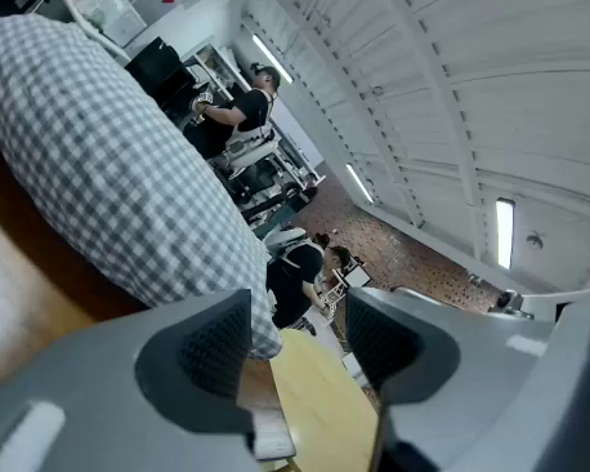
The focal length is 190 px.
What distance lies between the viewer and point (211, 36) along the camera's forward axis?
2.121 metres

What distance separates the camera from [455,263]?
2849 mm

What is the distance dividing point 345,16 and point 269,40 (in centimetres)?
203.5

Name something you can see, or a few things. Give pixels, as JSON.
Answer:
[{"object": "pillow", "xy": [106, 159]}]

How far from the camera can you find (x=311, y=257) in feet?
5.493

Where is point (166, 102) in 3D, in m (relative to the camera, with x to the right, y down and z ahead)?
(-1.144, -1.099, 1.287)

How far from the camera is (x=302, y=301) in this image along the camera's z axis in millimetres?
1626

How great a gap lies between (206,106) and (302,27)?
2230 millimetres

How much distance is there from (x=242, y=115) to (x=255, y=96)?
168mm

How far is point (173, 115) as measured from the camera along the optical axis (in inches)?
66.63

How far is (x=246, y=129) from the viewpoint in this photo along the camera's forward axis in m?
1.222

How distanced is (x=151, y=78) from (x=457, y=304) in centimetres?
435.7

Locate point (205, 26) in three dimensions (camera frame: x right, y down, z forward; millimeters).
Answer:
(-1425, -3027, 1770)

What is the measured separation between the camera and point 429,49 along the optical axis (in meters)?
1.105

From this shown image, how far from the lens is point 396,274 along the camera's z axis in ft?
11.326
